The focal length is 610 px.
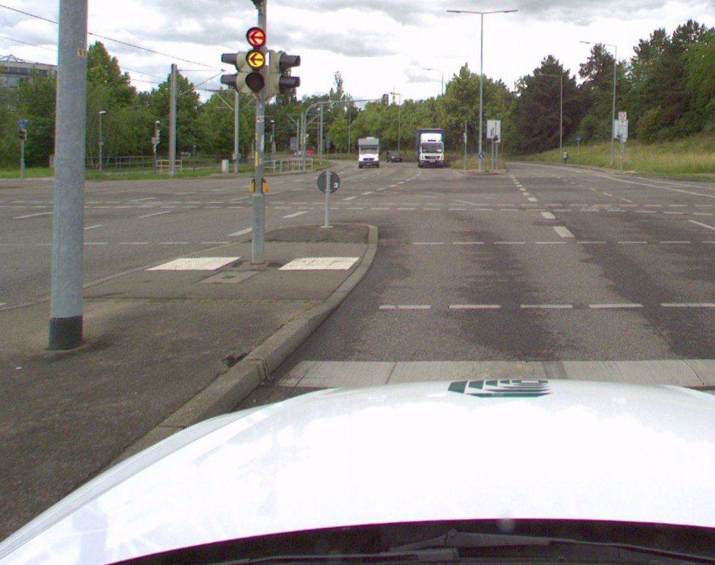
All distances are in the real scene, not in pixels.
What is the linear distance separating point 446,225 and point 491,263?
3997 millimetres

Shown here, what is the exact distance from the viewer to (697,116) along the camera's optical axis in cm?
5842

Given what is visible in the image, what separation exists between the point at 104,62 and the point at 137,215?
56936 mm

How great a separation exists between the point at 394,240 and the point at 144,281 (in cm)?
418

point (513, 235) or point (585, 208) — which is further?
point (585, 208)

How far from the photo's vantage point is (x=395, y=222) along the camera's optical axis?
43.3ft

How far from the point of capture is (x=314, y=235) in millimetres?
11086

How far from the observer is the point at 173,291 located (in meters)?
7.30

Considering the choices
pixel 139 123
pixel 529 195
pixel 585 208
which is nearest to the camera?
pixel 585 208

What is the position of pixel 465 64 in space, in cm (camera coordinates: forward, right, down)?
(5962, 1094, -2176)

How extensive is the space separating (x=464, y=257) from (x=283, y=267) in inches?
97.1

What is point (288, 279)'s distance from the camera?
7.62 meters

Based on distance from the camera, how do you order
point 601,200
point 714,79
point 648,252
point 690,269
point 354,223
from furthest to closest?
point 714,79
point 601,200
point 354,223
point 648,252
point 690,269

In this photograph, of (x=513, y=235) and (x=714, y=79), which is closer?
(x=513, y=235)

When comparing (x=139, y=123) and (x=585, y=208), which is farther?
(x=139, y=123)

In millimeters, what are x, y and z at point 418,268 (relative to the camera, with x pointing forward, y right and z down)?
(8207, 826, -172)

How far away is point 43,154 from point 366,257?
62.8m

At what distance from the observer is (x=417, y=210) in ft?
52.6

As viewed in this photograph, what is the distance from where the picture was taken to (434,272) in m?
7.82

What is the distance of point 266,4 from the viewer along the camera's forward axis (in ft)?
26.7

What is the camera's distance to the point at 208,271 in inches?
331

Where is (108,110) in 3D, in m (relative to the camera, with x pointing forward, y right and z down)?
(55.69, -20.68, -14.60)

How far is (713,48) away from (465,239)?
173 ft
